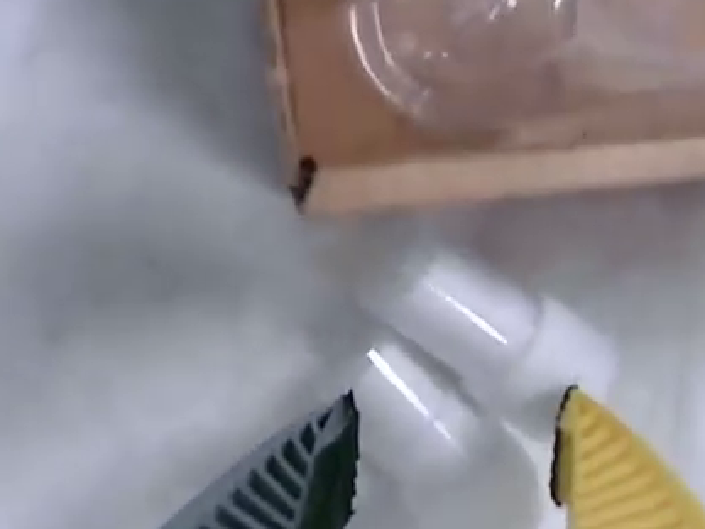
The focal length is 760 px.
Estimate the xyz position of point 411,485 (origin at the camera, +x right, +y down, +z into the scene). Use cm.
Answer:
(1.1, 4.1, 14.0)

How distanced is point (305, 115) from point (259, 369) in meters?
0.04

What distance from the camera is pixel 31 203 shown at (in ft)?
0.42

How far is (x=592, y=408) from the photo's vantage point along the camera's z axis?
0.12 meters

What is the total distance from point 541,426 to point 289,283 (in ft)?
0.18

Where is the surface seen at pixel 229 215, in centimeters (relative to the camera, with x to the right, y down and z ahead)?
(-2.1, -0.8, 13.3)

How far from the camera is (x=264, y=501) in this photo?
10.2cm

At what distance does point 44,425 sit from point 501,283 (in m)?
0.08

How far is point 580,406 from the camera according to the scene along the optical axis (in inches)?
4.69

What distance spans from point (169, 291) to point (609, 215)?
0.266 feet

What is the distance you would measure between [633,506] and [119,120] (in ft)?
0.32

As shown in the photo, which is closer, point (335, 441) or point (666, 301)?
point (335, 441)

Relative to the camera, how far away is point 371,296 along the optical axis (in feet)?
0.45

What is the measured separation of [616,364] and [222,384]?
0.243 ft

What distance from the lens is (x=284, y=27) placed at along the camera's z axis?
12.9cm

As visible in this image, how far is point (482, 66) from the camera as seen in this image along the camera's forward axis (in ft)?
0.44

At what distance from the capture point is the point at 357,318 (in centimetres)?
13.7

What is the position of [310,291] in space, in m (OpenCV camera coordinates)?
(-0.007, 0.005, 0.136)

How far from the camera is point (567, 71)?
13.7 centimetres
